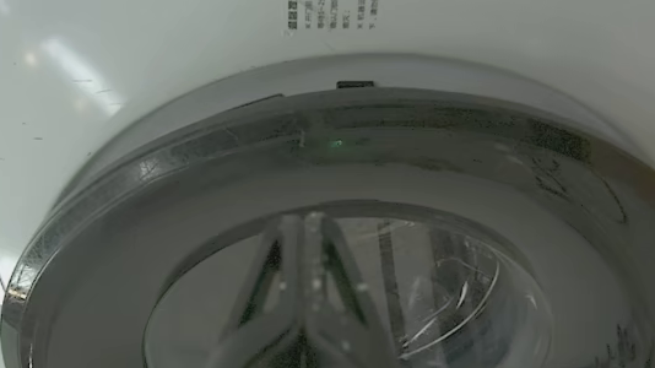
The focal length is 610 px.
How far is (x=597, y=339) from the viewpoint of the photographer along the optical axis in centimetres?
44.3

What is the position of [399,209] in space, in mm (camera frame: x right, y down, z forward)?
(41, 15, 357)

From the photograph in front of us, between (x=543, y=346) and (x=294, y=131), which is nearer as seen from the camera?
(x=294, y=131)

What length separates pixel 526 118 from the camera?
0.298 m

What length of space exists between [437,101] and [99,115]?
19.1cm

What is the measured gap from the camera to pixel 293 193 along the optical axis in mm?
334

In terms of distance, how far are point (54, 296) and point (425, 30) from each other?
267mm

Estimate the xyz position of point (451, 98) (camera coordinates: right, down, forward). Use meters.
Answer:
(0.059, -0.041, 0.295)

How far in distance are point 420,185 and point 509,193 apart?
0.164 ft

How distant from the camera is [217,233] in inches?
14.01

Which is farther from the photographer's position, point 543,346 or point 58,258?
point 543,346

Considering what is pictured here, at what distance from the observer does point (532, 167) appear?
321 mm

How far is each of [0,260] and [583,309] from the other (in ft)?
1.326

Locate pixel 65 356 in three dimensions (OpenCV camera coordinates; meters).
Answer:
(-0.180, 0.118, 0.403)

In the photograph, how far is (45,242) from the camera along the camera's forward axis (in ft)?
1.092

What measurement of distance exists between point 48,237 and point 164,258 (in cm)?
6.8

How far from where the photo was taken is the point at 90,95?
1.106 ft

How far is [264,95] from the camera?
0.996ft

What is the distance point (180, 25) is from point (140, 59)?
3.1 cm

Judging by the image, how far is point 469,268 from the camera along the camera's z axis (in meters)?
0.493
